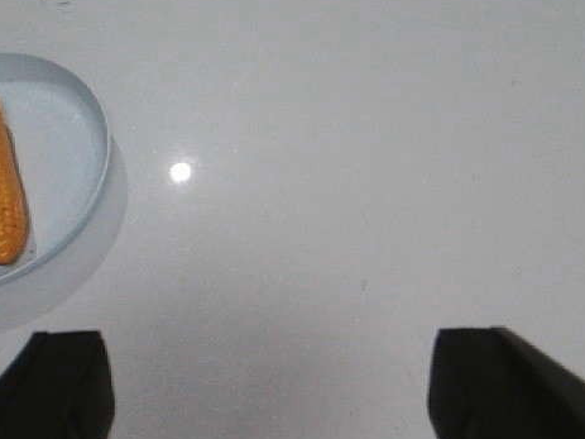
the point at (156, 103) → the point at (235, 425) length (centimetres)	23.1
the point at (495, 261) → the point at (485, 265) length (centimetres)	0.7
the point at (219, 108) → the point at (583, 141) length (centimetres)	24.7
far object the point at (423, 4) vs the point at (235, 425)	point at (423, 4)
the point at (156, 103) z-depth (centimetres)	44.5
